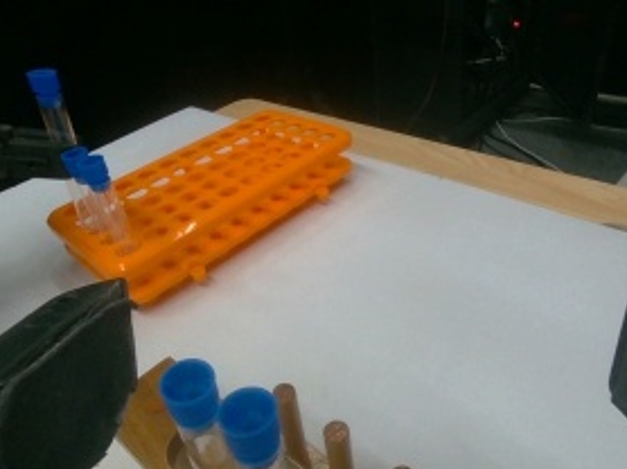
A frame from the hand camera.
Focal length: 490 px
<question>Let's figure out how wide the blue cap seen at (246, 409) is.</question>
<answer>0.014 m</answer>
